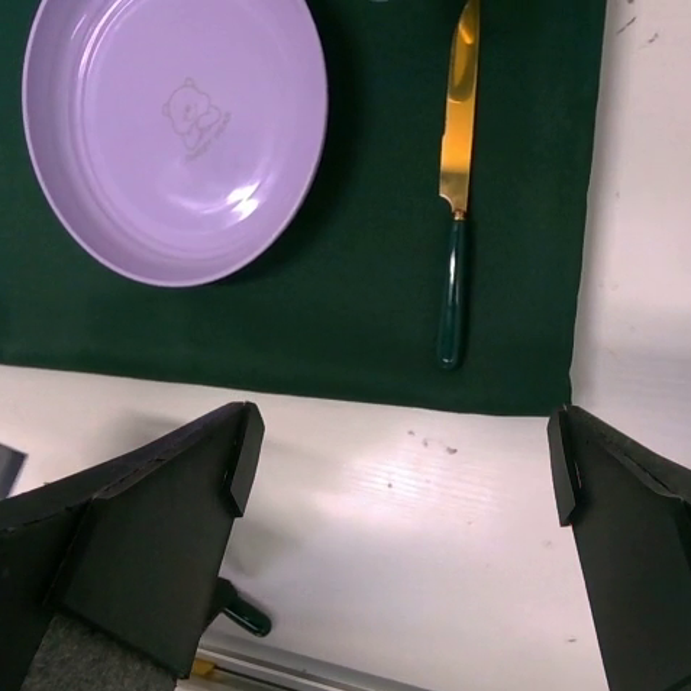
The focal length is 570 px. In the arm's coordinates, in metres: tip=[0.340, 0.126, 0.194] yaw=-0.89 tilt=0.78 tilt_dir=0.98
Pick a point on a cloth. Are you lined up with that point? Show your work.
Cloth: at (332, 315)
Going straight down, the gripper lands at: (501, 340)
Offset right in the picture ≈ -0.099 m
Offset up in the picture ≈ 0.012 m
Picture right, in the arm's axes = (cos(yaw), sin(yaw)) = (cos(-0.89), sin(-0.89)) = (0.629, -0.777)
Picture up, in the arm's axes = (-sin(yaw), cos(yaw)) = (0.777, 0.629)
Move = offset right · picture right + offset up · picture up = -0.099 · (0.629, -0.777) + 0.012 · (0.777, 0.629) = (-0.053, 0.084) m
Target = tip + move = (0.340, 0.126) + (-0.053, 0.084) = (0.287, 0.210) m
Distance to move = √((-0.053)² + 0.084²) = 0.099 m
Lined up (within 0.02 m)? 0.099 ≥ 0.02, so no
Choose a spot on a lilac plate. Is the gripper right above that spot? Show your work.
Lilac plate: at (174, 115)
Going straight down, the gripper lands at: (501, 340)
Offset right in the picture ≈ -0.196 m
Offset up in the picture ≈ 0.129 m
Picture right, in the arm's axes = (cos(yaw), sin(yaw)) = (cos(-0.89), sin(-0.89)) = (0.629, -0.777)
Picture up, in the arm's axes = (-sin(yaw), cos(yaw)) = (0.777, 0.629)
Move = offset right · picture right + offset up · picture up = -0.196 · (0.629, -0.777) + 0.129 · (0.777, 0.629) = (-0.023, 0.233) m
Target = tip + move = (0.340, 0.126) + (-0.023, 0.233) = (0.317, 0.359) m
Distance to move = √((-0.023)² + 0.233²) = 0.234 m
Lined up (within 0.02 m)? 0.234 ≥ 0.02, so no
